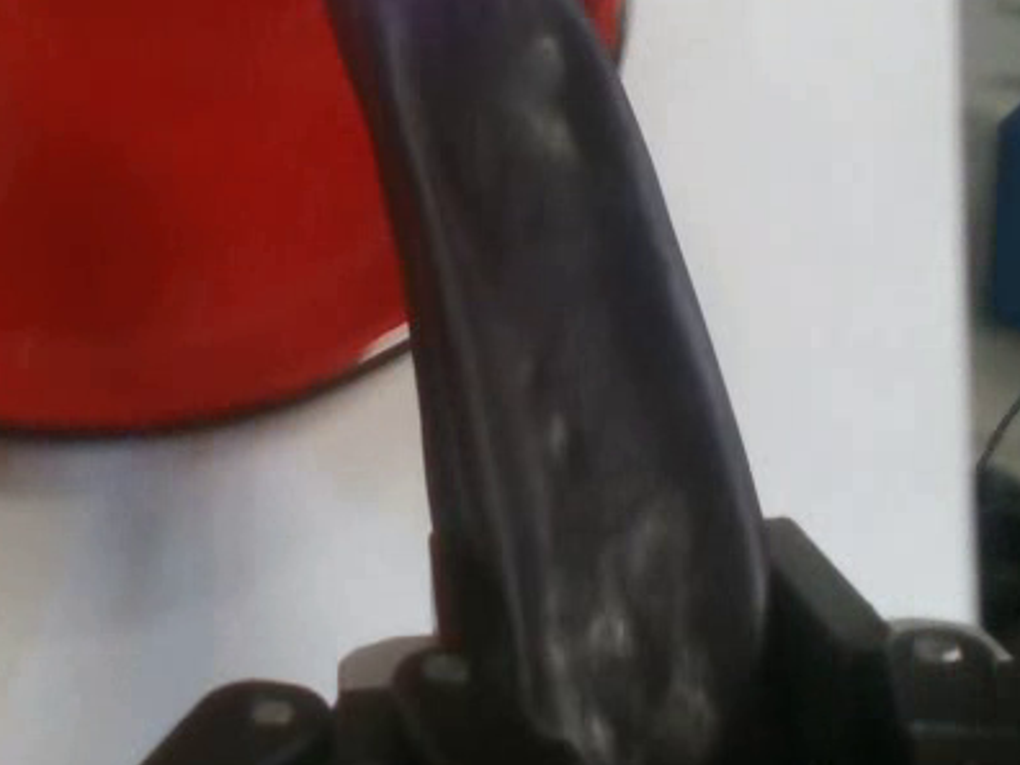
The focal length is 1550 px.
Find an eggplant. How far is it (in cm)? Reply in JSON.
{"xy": [591, 490], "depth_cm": 16.4}
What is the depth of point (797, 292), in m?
0.370
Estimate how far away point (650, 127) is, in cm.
38.0
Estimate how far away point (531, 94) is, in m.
0.179
